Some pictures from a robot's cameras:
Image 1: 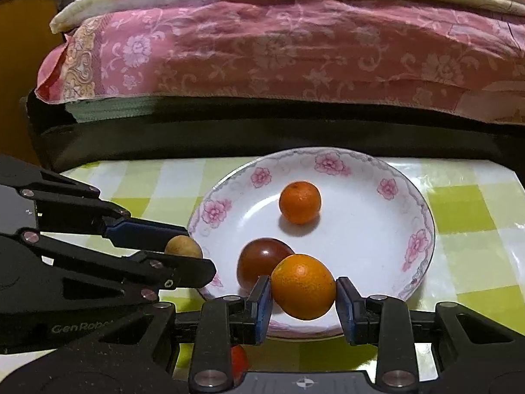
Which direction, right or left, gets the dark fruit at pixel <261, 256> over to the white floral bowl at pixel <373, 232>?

Right.

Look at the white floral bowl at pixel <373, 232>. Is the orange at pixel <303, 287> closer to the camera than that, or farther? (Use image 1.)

Closer.

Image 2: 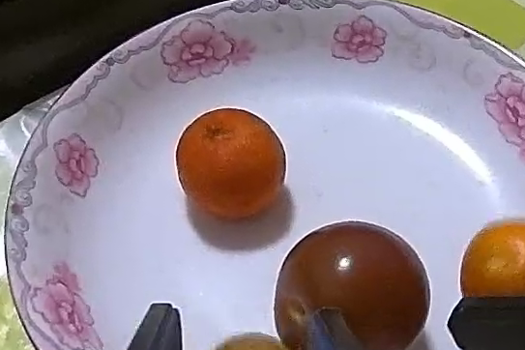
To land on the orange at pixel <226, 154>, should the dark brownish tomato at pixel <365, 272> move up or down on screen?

Up.

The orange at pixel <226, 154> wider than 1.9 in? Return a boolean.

False

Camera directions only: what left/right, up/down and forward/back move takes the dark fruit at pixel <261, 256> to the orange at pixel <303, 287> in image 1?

Right 1.1 in, down 0.2 in, back 2.4 in.

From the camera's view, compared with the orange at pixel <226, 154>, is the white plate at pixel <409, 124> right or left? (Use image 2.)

Right.

